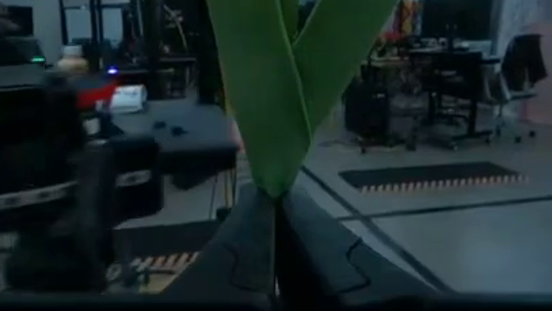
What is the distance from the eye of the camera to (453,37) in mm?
4340

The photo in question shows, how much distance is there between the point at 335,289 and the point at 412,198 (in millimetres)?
3265

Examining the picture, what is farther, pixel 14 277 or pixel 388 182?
pixel 388 182

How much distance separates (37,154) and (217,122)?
0.733m

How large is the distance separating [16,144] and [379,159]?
3860 mm

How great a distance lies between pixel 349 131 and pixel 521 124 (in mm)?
1800

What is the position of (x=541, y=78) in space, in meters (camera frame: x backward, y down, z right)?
(-4.532, -0.768, 2.597)

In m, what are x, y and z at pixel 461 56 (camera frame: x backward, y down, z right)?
(-4.299, -0.945, 1.748)

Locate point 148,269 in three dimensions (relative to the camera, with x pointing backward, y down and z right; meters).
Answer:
(-0.638, 0.166, -0.187)

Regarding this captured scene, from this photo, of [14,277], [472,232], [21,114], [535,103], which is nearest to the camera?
[21,114]

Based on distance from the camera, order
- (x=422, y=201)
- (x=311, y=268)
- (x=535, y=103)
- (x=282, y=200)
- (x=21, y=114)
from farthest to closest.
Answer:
(x=535, y=103), (x=422, y=201), (x=21, y=114), (x=282, y=200), (x=311, y=268)

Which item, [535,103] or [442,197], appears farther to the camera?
[535,103]

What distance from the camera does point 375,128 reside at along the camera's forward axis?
14.987 ft

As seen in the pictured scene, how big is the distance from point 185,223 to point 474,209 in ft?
6.148

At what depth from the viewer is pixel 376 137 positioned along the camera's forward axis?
454.7 centimetres

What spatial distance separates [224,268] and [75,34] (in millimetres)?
5176

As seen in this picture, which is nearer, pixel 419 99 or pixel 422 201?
pixel 422 201

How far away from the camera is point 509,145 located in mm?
4415

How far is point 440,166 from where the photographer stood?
3846mm

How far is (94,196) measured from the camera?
0.295m

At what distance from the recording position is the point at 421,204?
3.105 meters

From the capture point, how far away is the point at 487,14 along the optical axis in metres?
4.144

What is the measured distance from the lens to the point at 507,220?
2882 mm
